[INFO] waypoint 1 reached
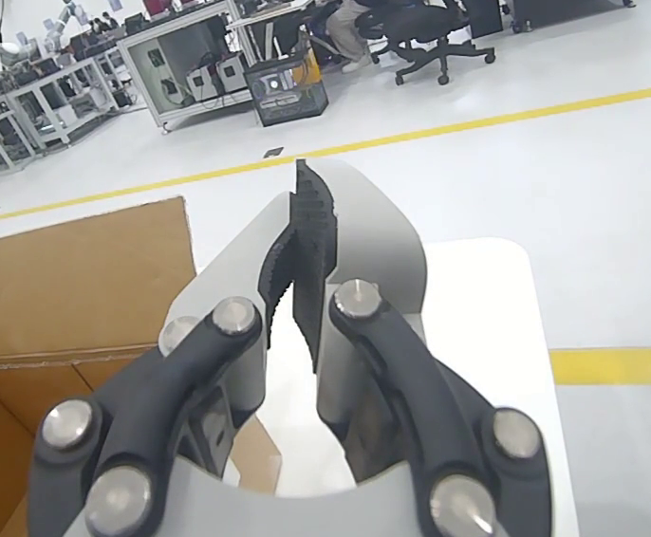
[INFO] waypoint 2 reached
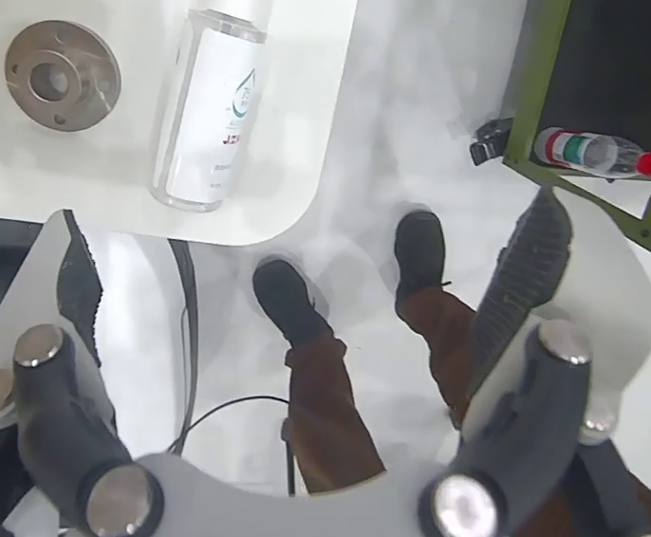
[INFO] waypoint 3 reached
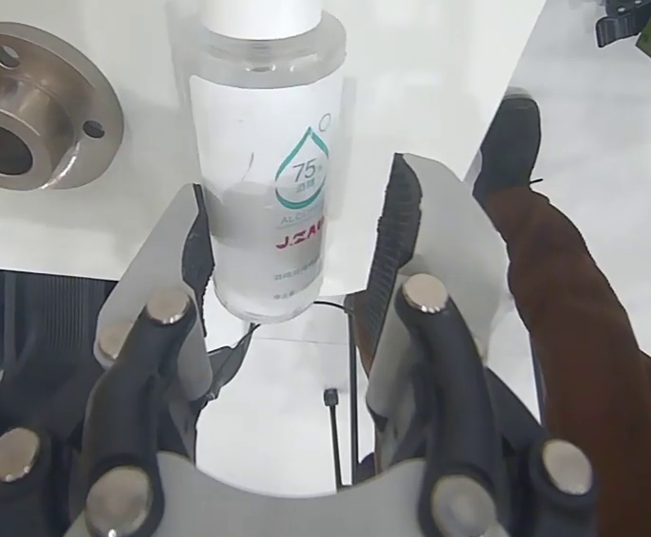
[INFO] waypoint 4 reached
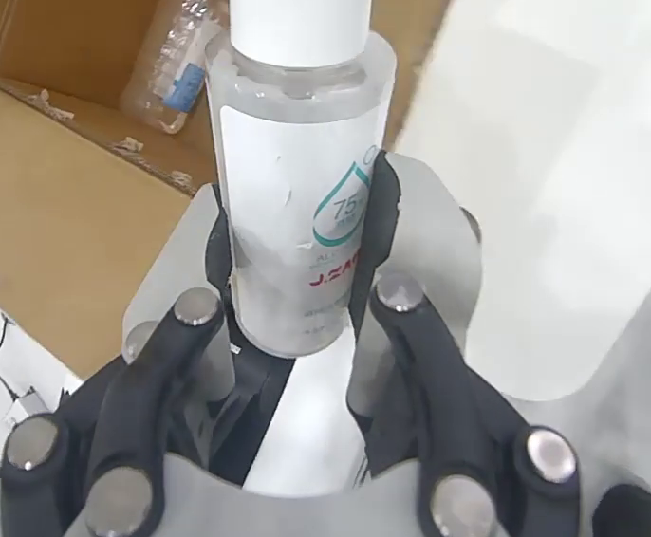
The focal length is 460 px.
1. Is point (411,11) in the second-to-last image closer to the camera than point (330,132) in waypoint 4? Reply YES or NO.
NO
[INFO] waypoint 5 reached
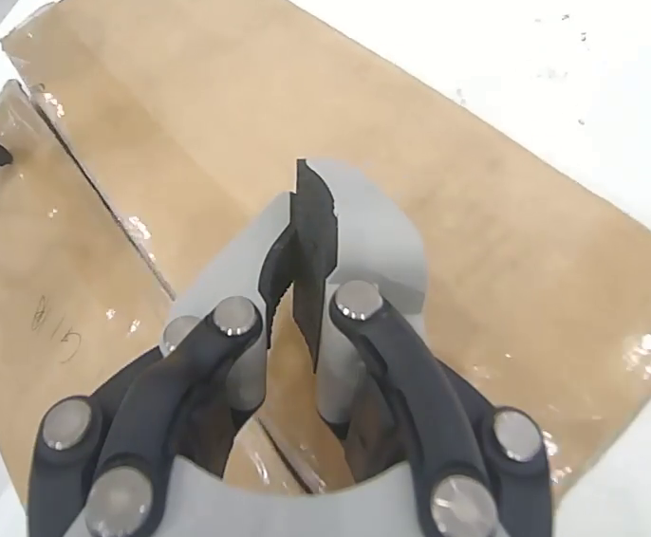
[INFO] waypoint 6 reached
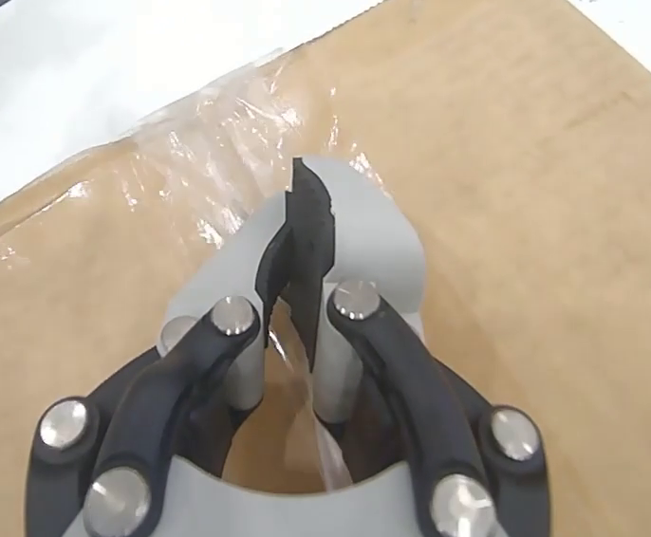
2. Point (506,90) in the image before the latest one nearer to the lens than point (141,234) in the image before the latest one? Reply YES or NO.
NO
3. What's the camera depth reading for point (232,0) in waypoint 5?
0.20m
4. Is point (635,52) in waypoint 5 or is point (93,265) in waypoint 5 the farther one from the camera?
point (635,52) in waypoint 5
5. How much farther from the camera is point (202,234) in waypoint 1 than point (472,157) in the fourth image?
1.84m
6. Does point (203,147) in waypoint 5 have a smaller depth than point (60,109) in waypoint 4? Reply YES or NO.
YES
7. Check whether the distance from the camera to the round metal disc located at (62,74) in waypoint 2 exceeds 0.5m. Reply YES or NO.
NO
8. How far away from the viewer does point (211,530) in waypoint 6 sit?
0.06m
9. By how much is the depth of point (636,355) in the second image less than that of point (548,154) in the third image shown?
0.80m
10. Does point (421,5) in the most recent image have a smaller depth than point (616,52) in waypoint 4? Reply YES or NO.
YES
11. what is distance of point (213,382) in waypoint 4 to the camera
0.09m
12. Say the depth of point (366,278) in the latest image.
0.10m
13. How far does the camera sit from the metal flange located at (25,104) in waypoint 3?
0.11m
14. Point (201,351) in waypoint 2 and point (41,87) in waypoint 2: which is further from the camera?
point (201,351) in waypoint 2
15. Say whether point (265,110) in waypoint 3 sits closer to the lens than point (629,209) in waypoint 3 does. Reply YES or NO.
YES
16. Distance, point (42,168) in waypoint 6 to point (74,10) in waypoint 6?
0.17m
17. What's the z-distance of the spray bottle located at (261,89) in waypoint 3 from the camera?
0.08m
